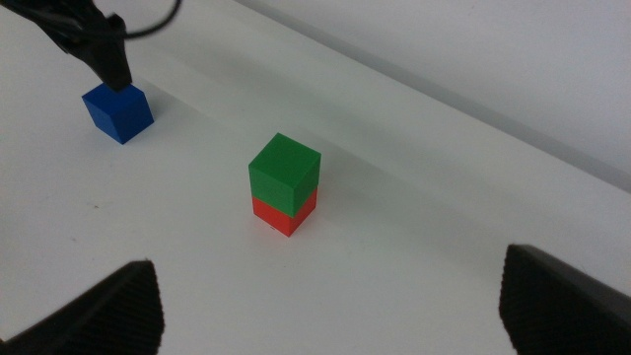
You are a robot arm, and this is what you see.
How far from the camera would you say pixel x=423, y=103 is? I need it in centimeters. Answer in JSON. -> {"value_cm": 62.1}
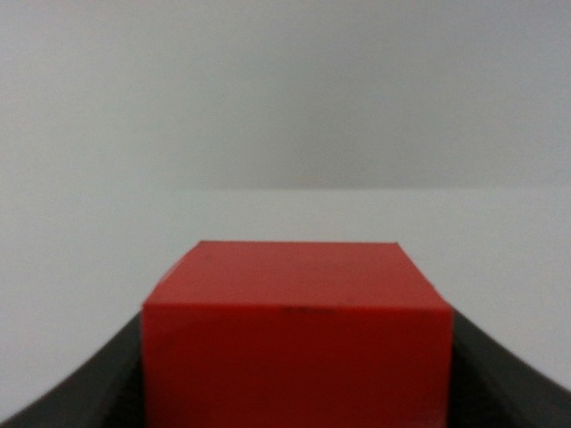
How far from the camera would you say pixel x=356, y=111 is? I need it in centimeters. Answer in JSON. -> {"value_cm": 19.8}
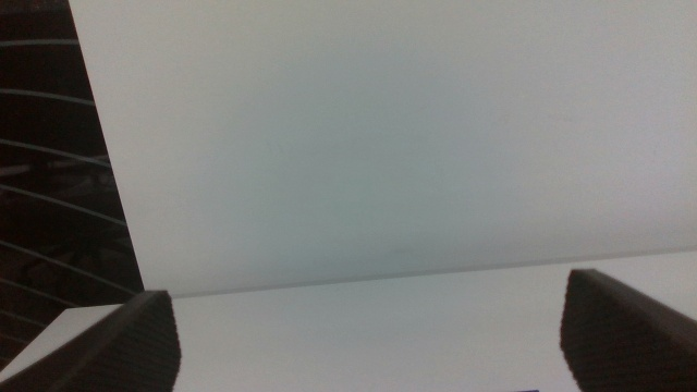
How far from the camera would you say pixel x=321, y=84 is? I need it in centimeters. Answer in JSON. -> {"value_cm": 58.6}
